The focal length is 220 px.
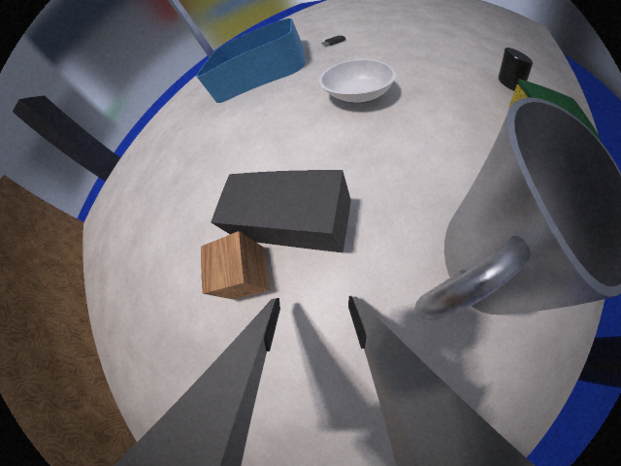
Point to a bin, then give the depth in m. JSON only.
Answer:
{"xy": [254, 61], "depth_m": 0.224}

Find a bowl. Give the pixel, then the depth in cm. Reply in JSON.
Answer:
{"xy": [358, 80], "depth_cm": 19.8}

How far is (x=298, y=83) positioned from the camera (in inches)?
9.27

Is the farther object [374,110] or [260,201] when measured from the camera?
[374,110]

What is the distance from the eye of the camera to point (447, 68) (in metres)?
0.179

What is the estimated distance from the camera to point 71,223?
321 millimetres

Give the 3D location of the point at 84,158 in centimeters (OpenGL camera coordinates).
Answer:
(-104.5, 34.4, -57.0)

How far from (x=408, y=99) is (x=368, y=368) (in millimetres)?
233

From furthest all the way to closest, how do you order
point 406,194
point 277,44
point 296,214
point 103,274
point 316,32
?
point 316,32 → point 103,274 → point 277,44 → point 406,194 → point 296,214

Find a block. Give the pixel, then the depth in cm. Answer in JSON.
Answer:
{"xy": [287, 208], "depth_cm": 12.2}

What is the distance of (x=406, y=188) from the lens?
0.143m

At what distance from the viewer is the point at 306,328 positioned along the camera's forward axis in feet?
0.423

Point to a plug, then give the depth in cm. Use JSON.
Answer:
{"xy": [334, 40], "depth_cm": 25.7}

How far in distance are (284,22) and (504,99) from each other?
0.373m

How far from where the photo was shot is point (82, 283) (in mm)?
257

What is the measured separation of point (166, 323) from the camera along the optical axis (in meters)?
0.163

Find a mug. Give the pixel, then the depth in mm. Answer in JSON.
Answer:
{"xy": [530, 222], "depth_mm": 38}

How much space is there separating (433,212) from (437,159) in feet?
0.155

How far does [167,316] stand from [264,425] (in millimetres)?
131

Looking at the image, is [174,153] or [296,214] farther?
[174,153]

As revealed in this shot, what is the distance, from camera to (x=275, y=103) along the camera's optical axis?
0.229 metres

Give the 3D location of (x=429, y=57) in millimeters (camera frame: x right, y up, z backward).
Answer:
(161, 237, -195)
